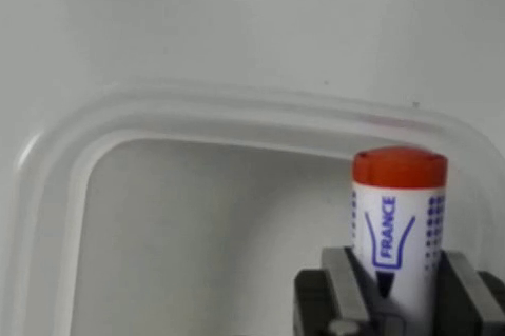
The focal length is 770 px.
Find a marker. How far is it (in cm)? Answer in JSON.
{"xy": [396, 171], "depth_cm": 15.7}
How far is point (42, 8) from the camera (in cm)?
19.0
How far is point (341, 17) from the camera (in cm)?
20.8
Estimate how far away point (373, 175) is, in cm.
15.9
